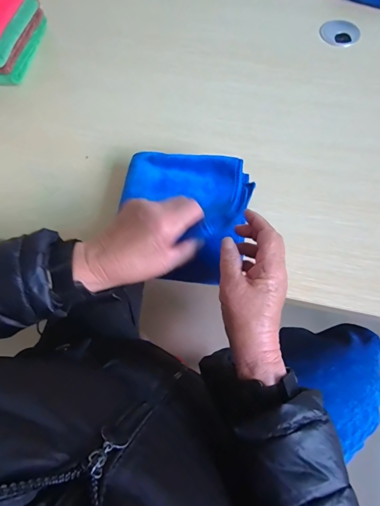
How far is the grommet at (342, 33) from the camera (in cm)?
57.8
